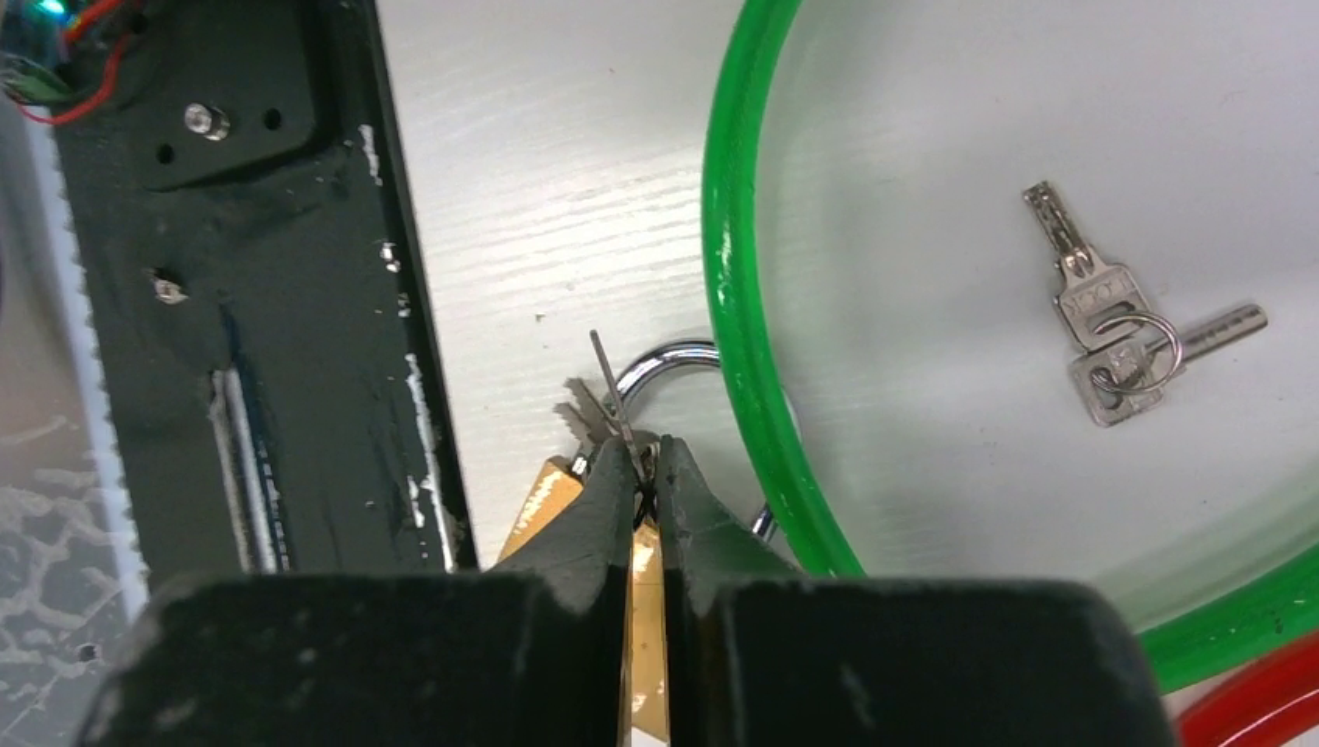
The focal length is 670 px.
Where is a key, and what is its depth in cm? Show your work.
Location: (1102, 294)
Opposite edges: (1040, 182), (1119, 339)
Apparent size = √((1119 − 1040)² + (339 − 182)²) = 176 px
Physical size ≈ 4.1 cm
Depth = focal length × physical size ÷ apparent size = 670 × 4.1 ÷ 176 = 15.6 cm
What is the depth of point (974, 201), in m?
0.162
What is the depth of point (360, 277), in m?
0.200
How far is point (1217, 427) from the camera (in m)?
0.153
